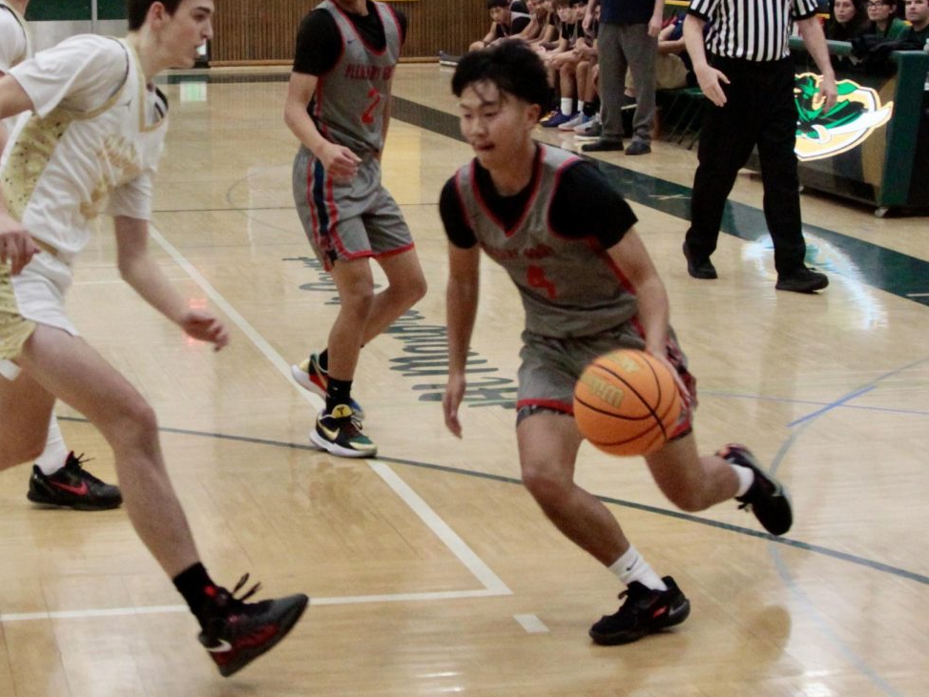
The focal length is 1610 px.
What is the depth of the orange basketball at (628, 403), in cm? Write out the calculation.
Opposite edges: (572, 403), (684, 403)
Actual size ≈ 25.4 cm
Size in the image = 684 - 572 = 112 px
Distance from the camera = focal length · actual size / size in the image = 1610 · 25.4 / 112 = 365.1 cm
